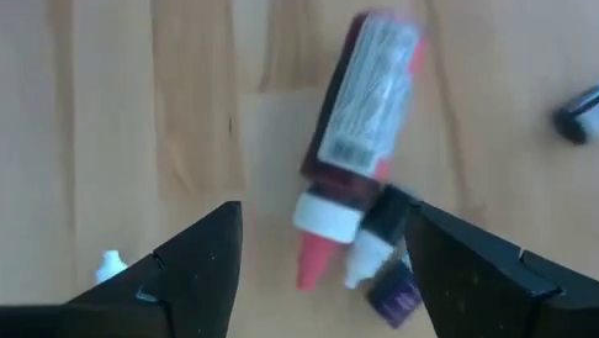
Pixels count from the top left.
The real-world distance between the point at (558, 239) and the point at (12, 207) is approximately 26.5 cm.
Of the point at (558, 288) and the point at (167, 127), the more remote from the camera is the point at (167, 127).
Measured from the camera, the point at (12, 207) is 20.2 cm away.
